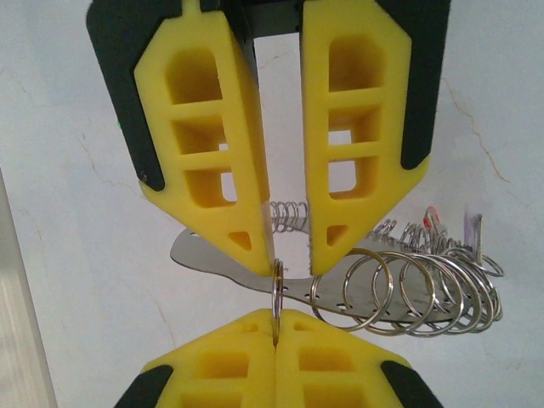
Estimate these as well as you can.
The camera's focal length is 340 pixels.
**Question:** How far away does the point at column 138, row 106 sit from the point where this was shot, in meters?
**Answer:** 0.069 meters

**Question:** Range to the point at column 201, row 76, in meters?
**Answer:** 0.072 meters

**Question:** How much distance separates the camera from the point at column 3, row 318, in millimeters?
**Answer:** 515 millimeters

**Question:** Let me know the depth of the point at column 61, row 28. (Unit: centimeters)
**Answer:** 42.8 centimeters

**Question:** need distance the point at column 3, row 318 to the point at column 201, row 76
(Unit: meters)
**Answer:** 0.633 meters

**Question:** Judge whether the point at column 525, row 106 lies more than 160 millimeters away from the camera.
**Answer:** yep

